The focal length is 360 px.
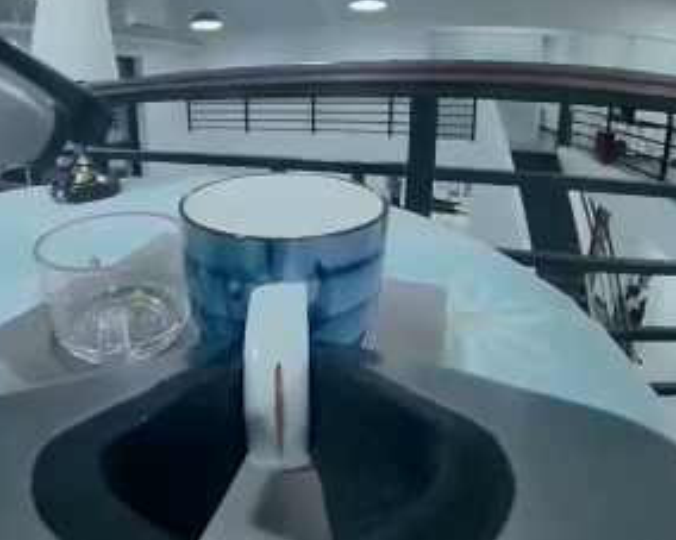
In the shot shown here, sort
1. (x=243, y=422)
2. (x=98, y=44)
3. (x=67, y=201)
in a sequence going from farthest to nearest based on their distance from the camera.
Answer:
(x=67, y=201) → (x=98, y=44) → (x=243, y=422)

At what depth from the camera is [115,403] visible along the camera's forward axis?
0.071 metres

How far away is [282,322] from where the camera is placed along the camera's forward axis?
10.4 centimetres

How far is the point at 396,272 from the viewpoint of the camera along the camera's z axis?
360 mm

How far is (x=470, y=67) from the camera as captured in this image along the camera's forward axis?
610 mm

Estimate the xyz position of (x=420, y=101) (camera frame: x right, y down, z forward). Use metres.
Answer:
(0.175, -0.332, 0.673)

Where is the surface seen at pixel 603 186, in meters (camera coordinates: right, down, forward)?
(0.559, -0.142, 0.671)

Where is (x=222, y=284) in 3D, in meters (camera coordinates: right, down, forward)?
(-0.036, 0.005, 0.111)

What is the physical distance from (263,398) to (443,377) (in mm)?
48

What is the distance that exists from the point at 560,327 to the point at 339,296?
243 millimetres

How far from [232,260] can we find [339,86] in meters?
0.688

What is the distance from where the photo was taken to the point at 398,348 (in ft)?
0.626

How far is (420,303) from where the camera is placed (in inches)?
9.09

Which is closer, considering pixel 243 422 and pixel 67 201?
pixel 243 422

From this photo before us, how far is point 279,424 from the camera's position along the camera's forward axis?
0.102 meters

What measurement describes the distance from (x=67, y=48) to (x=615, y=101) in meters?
0.987

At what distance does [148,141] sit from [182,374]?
7.208 metres

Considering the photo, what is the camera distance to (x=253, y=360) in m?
0.099

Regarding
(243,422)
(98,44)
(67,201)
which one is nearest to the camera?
(243,422)

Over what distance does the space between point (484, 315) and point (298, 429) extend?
232 millimetres

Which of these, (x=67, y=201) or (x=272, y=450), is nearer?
(x=272, y=450)

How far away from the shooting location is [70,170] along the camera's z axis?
19.44 inches
